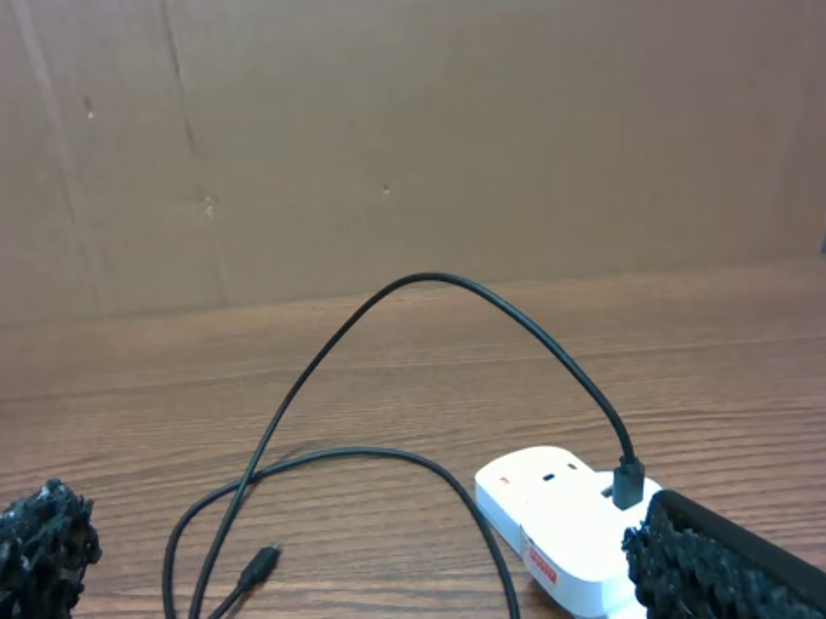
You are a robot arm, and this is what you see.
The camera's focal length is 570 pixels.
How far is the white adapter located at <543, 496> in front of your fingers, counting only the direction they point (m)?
0.150m
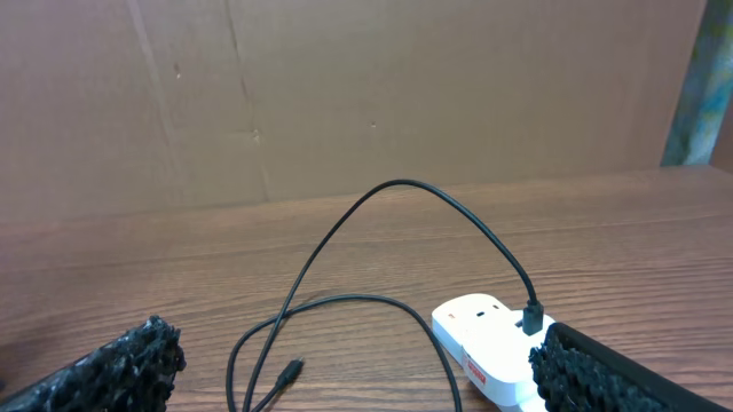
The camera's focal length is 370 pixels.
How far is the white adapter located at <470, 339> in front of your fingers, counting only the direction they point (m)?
0.132m
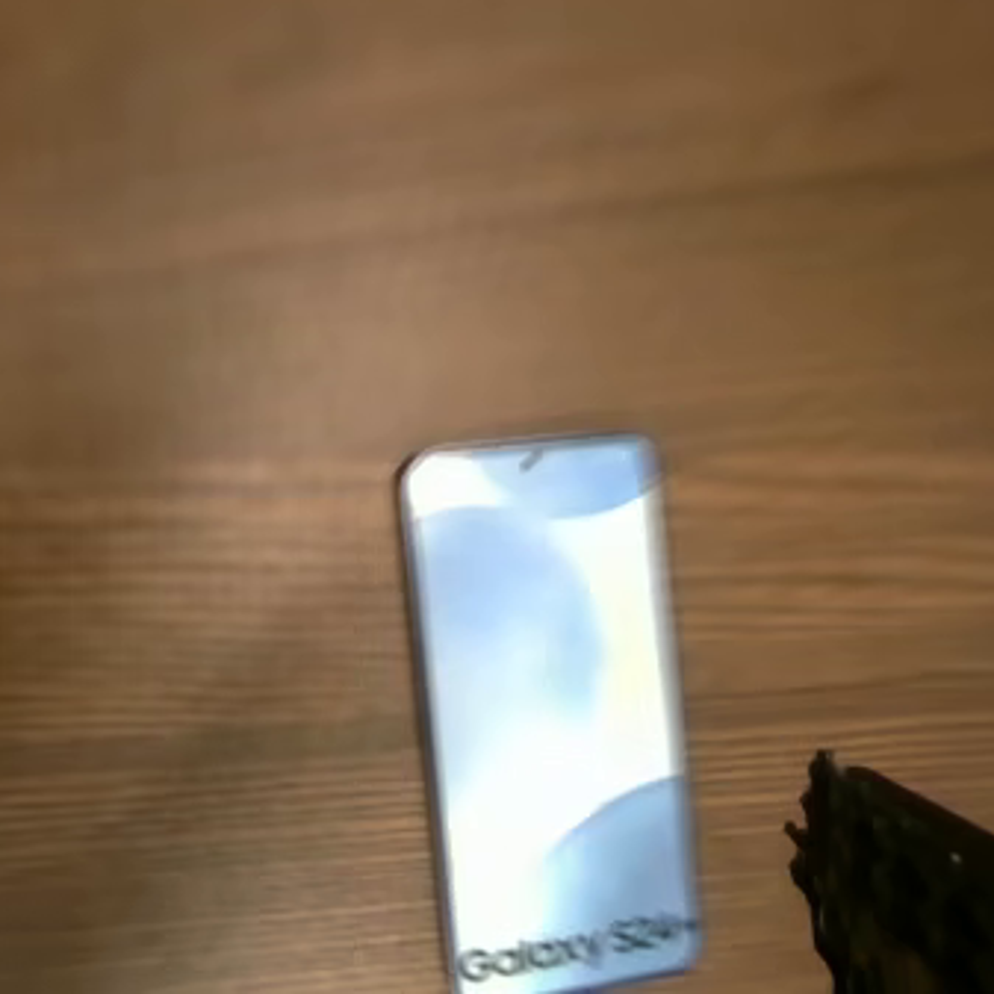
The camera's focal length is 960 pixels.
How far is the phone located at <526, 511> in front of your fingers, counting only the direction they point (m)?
0.170m
